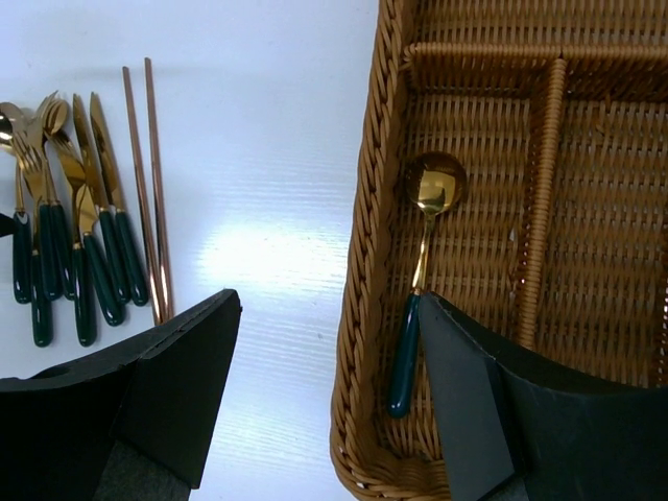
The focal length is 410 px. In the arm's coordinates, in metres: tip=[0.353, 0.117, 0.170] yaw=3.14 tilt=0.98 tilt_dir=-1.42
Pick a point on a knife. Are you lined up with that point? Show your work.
Knife: at (100, 133)
Going straight down, the gripper lands at: (372, 294)
Offset right in the picture ≈ -0.247 m
Offset up in the picture ≈ 0.138 m
Picture right, in the arm's axes = (cos(yaw), sin(yaw)) = (cos(3.14), sin(3.14)) = (-1.000, 0.002)
Picture up, in the arm's axes = (-sin(yaw), cos(yaw)) = (-0.002, -1.000)
Move = offset right × picture right + offset up × picture up = -0.247 × (-1.000, 0.002) + 0.138 × (-0.002, -1.000) = (0.247, -0.138) m
Target = tip + move = (0.353, 0.117) + (0.247, -0.138) = (0.600, -0.021) m
Distance to move = √(0.247² + (-0.138)²) = 0.283 m
Lined up (within 0.02 m)? 0.283 ≥ 0.02, so no
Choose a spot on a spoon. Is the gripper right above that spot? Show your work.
Spoon: at (434, 176)
Going straight down, the gripper lands at: (372, 294)
Offset right in the picture ≈ 0.037 m
Offset up in the picture ≈ 0.080 m
Picture right, in the arm's axes = (cos(yaw), sin(yaw)) = (cos(3.14), sin(3.14)) = (-1.000, 0.002)
Picture up, in the arm's axes = (-sin(yaw), cos(yaw)) = (-0.002, -1.000)
Move = offset right × picture right + offset up × picture up = 0.037 × (-1.000, 0.002) + 0.080 × (-0.002, -1.000) = (-0.037, -0.080) m
Target = tip + move = (0.353, 0.117) + (-0.037, -0.080) = (0.316, 0.037) m
Distance to move = √((-0.037)² + (-0.080)²) = 0.088 m
Lined up (within 0.02 m)? 0.088 ≥ 0.02, so no
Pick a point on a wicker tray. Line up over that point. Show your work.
Wicker tray: at (544, 94)
Going straight down, the gripper lands at: (372, 294)
Offset right in the picture ≈ 0.103 m
Offset up in the picture ≈ 0.117 m
Picture right, in the arm's axes = (cos(yaw), sin(yaw)) = (cos(3.14), sin(3.14)) = (-1.000, 0.002)
Picture up, in the arm's axes = (-sin(yaw), cos(yaw)) = (-0.002, -1.000)
Move = offset right × picture right + offset up × picture up = 0.103 × (-1.000, 0.002) + 0.117 × (-0.002, -1.000) = (-0.103, -0.117) m
Target = tip + move = (0.353, 0.117) + (-0.103, -0.117) = (0.250, 0.000) m
Distance to move = √((-0.103)² + (-0.117)²) = 0.156 m
Already lined up (within 0.02 m)? 0.156 ≥ 0.02, so no
